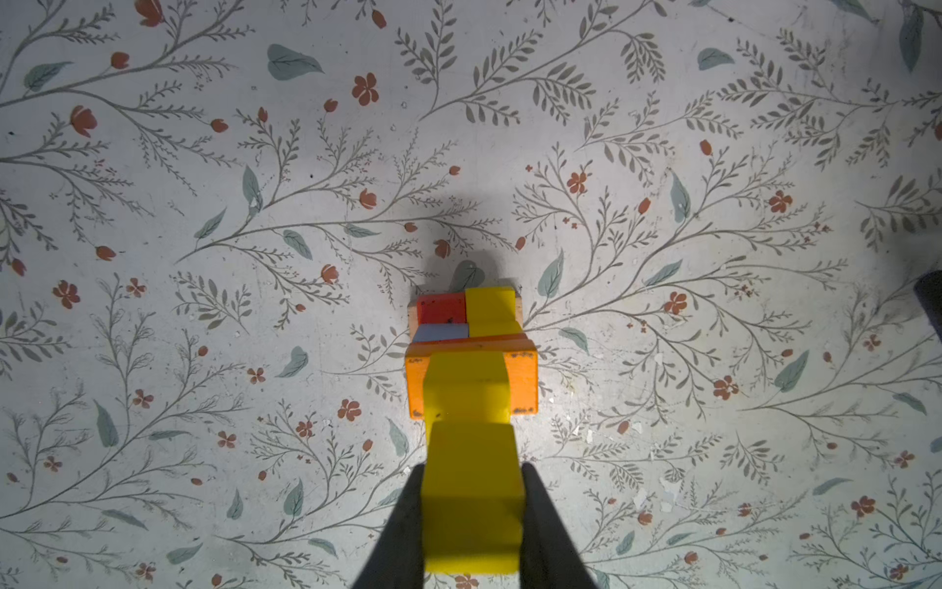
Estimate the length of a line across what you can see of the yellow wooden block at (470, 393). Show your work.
Physical span: about 3.0 cm
Opposite edges: (424, 396), (510, 391)
Span in pixels = sqrt((510 - 424)^2 + (396 - 391)^2) = 86 px
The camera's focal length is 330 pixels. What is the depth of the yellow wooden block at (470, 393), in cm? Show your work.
Depth = focal length * physical span / span in pixels = 330 * 3.0 / 86 = 11.5 cm
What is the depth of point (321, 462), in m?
0.25
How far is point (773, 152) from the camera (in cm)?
21.6
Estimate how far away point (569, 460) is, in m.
0.26
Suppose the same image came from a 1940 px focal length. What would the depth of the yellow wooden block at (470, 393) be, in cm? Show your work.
Depth = focal length * physical span / span in pixels = 1940 * 3.0 / 86 = 67.7 cm
